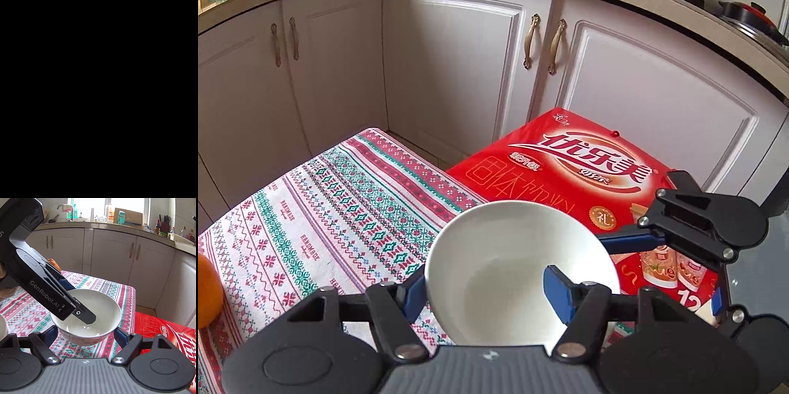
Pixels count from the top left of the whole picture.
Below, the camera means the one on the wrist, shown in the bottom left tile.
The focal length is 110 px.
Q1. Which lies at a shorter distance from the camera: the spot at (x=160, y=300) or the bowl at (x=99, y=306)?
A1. bowl at (x=99, y=306)

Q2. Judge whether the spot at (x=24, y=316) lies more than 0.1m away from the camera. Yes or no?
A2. Yes

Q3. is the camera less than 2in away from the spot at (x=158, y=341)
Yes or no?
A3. No

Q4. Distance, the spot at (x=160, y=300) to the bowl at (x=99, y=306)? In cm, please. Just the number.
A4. 108

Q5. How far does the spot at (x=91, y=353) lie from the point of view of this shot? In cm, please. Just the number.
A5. 20

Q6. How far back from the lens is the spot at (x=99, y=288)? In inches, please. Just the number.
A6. 17

